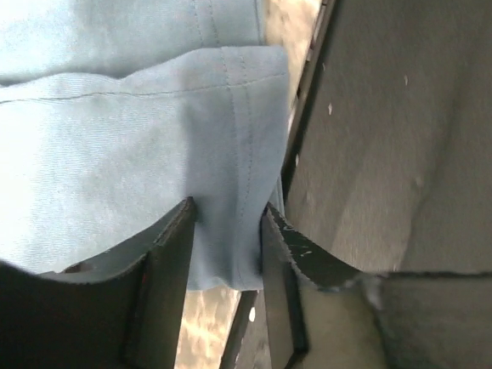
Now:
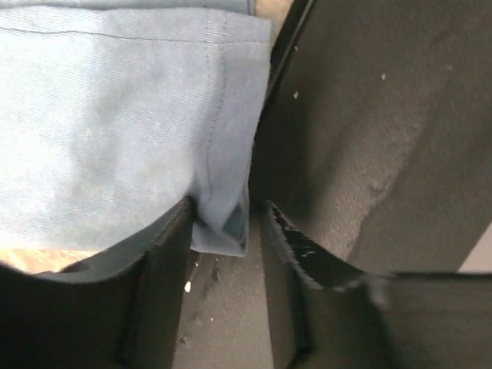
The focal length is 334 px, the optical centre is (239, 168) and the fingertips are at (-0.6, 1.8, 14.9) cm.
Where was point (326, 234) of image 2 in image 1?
[381, 233]
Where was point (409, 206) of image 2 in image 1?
[452, 197]
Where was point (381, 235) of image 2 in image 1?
[431, 230]
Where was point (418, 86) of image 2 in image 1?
[439, 83]
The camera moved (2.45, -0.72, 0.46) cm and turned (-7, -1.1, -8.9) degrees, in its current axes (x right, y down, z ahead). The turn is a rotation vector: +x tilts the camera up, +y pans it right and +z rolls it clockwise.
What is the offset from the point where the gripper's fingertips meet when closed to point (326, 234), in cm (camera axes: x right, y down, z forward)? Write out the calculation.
In image 1: (381, 233)
Lens distortion: small
Without the rotation = (381, 233) rotated by (7, 1.1, 8.9) degrees = (377, 213)
Parallax in x = 377 - 326 = 51 px
Pixels from centre = 377 - 239 = 138 px
Depth = (focal length × move right - pixels from centre × move ahead) / parallax = (334 × 2.45 - 138 × 0.46) / 51 = (818.3 - 63.48) / 51 = 754.82 / 51 = 14.8 cm
Right of the camera = (x - centre x) × depth / focal length = (326 - 239) × 14.8 / 334 = 3.9 cm
Down from the camera = (y - centre y) × depth / focal length = (234 - 168) × 14.8 / 334 = 2.9 cm
From the fingertips = (right, down, depth) - fingertips = (3.9, 2.9, 14.8) - (-0.6, 1.8, 14.9) = (4.5, 1.1, -0.1) cm
Is that point where the fingertips would close? maybe
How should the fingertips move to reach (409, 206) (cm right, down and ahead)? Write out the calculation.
In image 1: (452, 197)
Lens distortion: small
Without the rotation = (452, 197) rotated by (7, 1.1, 8.9) degrees = (455, 190)
Parallax in x = 455 - 409 = 46 px
Pixels from centre = 455 - 239 = 216 px
Depth = (focal length × move right - pixels from centre × move ahead) / parallax = (334 × 2.45 - 216 × 0.46) / 46 = (818.3 - 99.36) / 46 = 718.94 / 46 = 15.6 cm
Right of the camera = (x - centre x) × depth / focal length = (409 - 239) × 15.6 / 334 = 7.9 cm
Down from the camera = (y - centre y) × depth / focal length = (206 - 168) × 15.6 / 334 = 1.8 cm
From the fingertips = (right, down, depth) - fingertips = (7.9, 1.8, 15.6) - (-0.6, 1.8, 14.9) = (8.5, 0.0, 0.7) cm
Is that point where the fingertips would close? no
